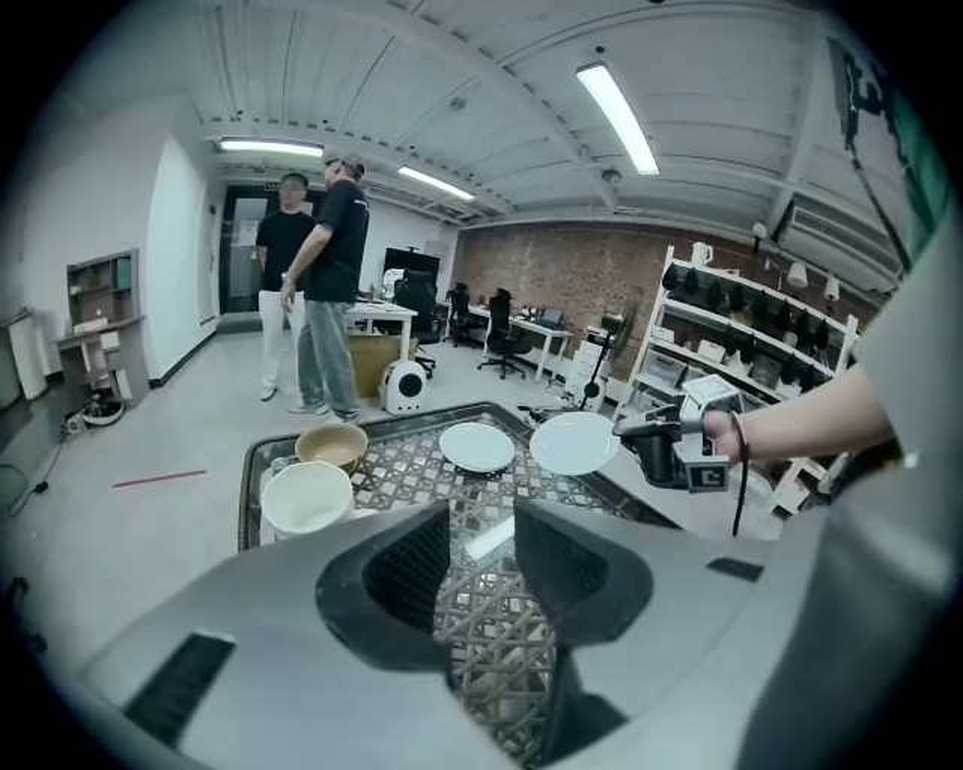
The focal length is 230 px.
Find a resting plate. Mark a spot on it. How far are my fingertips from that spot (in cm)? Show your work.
Where the fingertips would meet: pixel (493, 494), depth ≈ 11.0 cm
Resting plate: pixel (477, 445), depth ≈ 48.9 cm
Forward = object depth - fingertip depth = 48.9 - 11.0 = 37.9 cm
Right of the fingertips ≈ -0.7 cm
Down from the fingertips ≈ 7.0 cm
Distance = √(forward² + right² + down²) = √(37.9² + (-0.7)² + 7.0²) = 38.5 cm
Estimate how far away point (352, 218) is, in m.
0.88
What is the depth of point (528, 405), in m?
2.41
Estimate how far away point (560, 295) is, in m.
3.37
